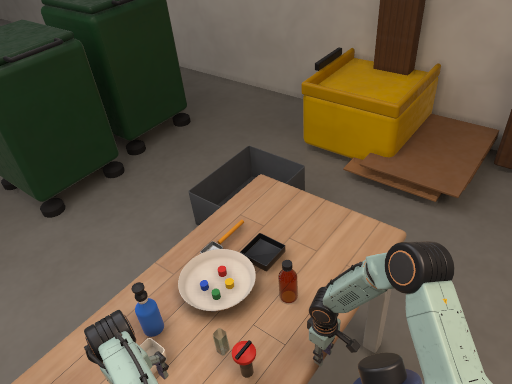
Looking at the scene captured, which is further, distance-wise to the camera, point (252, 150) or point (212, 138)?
point (212, 138)

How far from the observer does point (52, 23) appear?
3.171 metres

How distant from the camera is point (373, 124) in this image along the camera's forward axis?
2856 millimetres

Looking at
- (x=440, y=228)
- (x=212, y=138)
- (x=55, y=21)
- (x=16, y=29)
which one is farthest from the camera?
(x=212, y=138)

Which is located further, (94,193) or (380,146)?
(94,193)

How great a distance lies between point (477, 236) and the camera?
254.2 cm

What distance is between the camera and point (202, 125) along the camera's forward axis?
12.611 feet

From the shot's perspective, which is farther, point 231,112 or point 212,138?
point 231,112

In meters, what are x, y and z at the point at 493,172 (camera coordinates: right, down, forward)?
(1.680, -0.138, 2.998)

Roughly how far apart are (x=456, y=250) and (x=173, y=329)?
1.831 meters

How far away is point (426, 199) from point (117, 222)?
2.094m

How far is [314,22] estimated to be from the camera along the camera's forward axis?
140.37 inches

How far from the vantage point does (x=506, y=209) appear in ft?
8.860

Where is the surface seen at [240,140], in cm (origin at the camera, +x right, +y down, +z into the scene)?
(-13.1, -43.7, 359.4)

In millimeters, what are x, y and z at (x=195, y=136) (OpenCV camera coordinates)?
(-529, -485, 3703)

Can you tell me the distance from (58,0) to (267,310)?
2852 millimetres

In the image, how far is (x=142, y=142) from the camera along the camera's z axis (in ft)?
11.726

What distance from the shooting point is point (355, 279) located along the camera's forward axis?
91.1cm

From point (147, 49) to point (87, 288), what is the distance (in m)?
1.851

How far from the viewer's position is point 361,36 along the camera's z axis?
3374 millimetres

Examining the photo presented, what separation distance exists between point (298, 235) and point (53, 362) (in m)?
0.905

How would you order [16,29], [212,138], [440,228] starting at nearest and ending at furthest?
[440,228] → [16,29] → [212,138]

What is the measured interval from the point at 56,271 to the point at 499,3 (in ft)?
10.600
